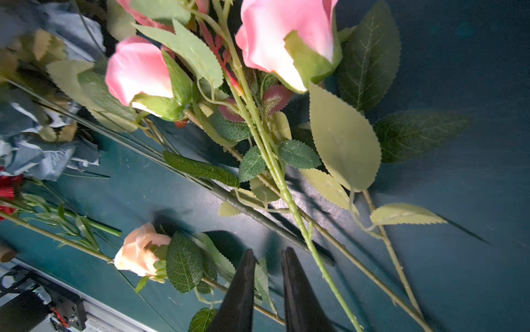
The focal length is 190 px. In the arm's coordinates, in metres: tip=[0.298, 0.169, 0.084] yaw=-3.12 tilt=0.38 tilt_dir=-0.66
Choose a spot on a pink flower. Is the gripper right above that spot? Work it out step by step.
Pink flower: at (137, 74)
Where the gripper would land: (290, 215)
Gap right in the image ≈ -0.108 m
Gap up in the image ≈ 0.094 m
Image right, in the arm's axes = (cos(yaw), sin(yaw)) = (cos(-3.12), sin(-3.12)) = (-1.000, -0.022)
Image up, in the arm's axes = (-sin(yaw), cos(yaw)) = (0.022, -1.000)
Move = gap right × image right + gap up × image up = -0.108 × (-1.000, -0.022) + 0.094 × (0.022, -1.000) = (0.110, -0.092) m
New position = tip + move = (0.298, 0.169) + (0.110, -0.092) = (0.408, 0.077) m
Distance to move = √(0.110² + (-0.092)²) = 0.143 m
Lined up (within 0.02 m)? 0.143 ≥ 0.02, so no
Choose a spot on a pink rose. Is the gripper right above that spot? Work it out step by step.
Pink rose: at (133, 258)
Where the gripper would land: (290, 215)
Gap right in the image ≈ -0.152 m
Gap up in the image ≈ -0.062 m
Image right, in the arm's axes = (cos(yaw), sin(yaw)) = (cos(-3.12), sin(-3.12)) = (-1.000, -0.022)
Image up, in the arm's axes = (-sin(yaw), cos(yaw)) = (0.022, -1.000)
Move = gap right × image right + gap up × image up = -0.152 × (-1.000, -0.022) + (-0.062) × (0.022, -1.000) = (0.151, 0.065) m
New position = tip + move = (0.298, 0.169) + (0.151, 0.065) = (0.449, 0.234) m
Distance to move = √(0.151² + 0.065²) = 0.164 m
Lined up (within 0.02 m)? 0.164 ≥ 0.02, so no
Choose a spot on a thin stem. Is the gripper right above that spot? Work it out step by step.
Thin stem: at (207, 280)
Where the gripper would land: (290, 215)
Gap right in the image ≈ -0.087 m
Gap up in the image ≈ -0.089 m
Image right, in the arm's axes = (cos(yaw), sin(yaw)) = (cos(-3.12), sin(-3.12)) = (-1.000, -0.022)
Image up, in the arm's axes = (-sin(yaw), cos(yaw)) = (0.022, -1.000)
Move = gap right × image right + gap up × image up = -0.087 × (-1.000, -0.022) + (-0.089) × (0.022, -1.000) = (0.085, 0.091) m
New position = tip + move = (0.298, 0.169) + (0.085, 0.091) = (0.383, 0.260) m
Distance to move = √(0.085² + 0.091²) = 0.125 m
Lined up (within 0.02 m)? 0.125 ≥ 0.02, so no
